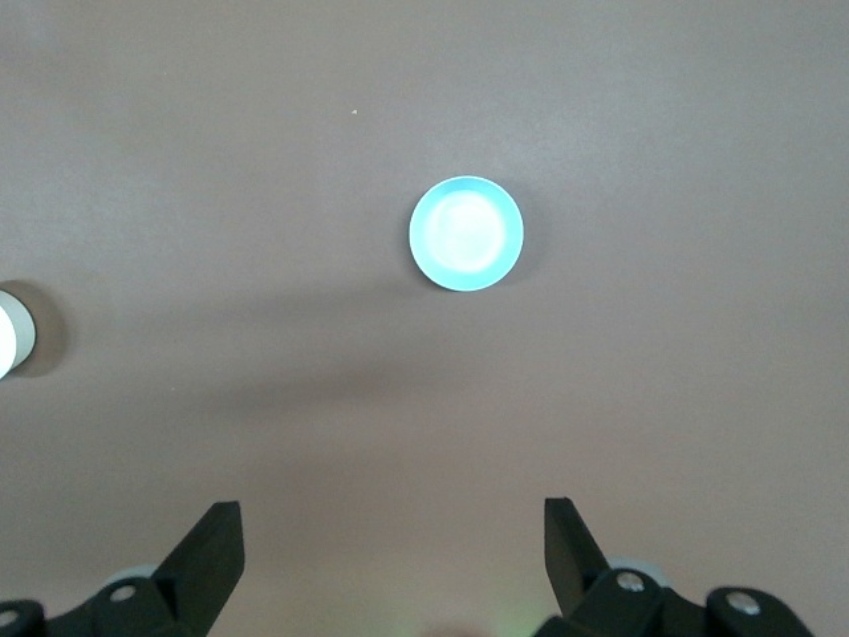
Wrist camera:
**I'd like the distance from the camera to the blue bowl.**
58.4 centimeters

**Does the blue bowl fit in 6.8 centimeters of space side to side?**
nope

